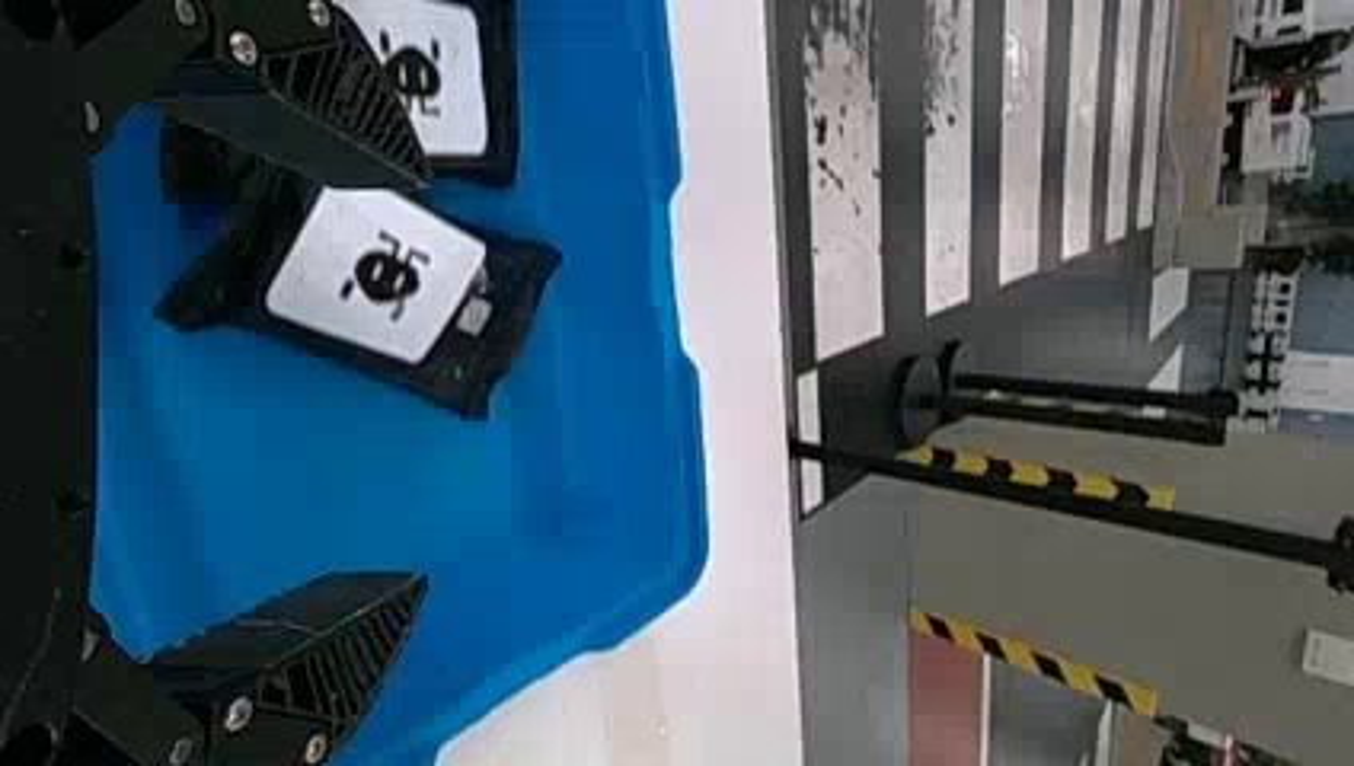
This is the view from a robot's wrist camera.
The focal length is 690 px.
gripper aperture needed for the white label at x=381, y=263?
To fit around the white label at x=381, y=263, the fingers should spread 62 millimetres.

